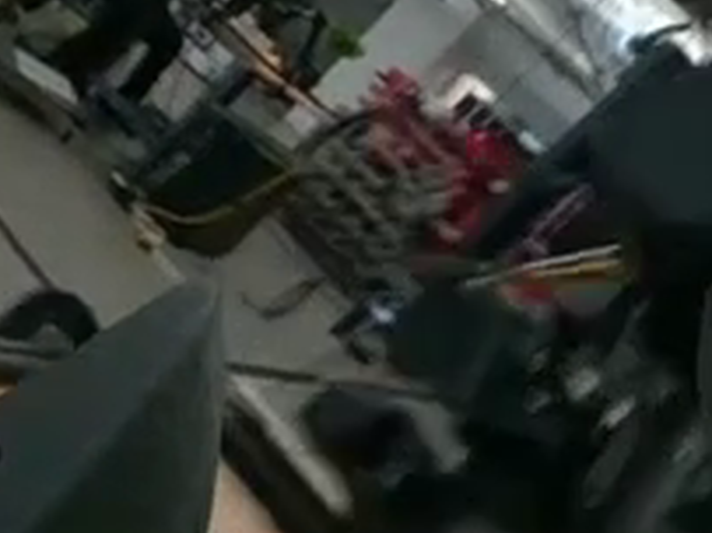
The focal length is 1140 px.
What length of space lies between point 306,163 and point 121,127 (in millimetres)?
806

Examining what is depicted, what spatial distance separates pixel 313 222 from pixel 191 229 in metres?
0.465

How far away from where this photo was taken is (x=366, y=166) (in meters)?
4.260

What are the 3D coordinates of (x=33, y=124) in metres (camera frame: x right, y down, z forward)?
(-1.138, -0.506, 3.979)

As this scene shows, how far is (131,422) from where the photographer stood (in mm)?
78

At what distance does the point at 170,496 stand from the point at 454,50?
183.91 inches

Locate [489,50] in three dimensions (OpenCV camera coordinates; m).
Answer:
(0.551, -0.897, 4.633)

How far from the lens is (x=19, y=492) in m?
0.067

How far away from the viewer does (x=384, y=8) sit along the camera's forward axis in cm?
465.2

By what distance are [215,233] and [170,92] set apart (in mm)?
653

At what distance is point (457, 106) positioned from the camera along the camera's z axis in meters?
4.513

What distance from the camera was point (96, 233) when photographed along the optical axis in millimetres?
3674

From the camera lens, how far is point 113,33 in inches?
174.93

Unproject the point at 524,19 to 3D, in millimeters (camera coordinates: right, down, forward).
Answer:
(697, -1028, 4620)

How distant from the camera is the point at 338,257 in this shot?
4.357 metres

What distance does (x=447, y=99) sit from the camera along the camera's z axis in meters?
4.528
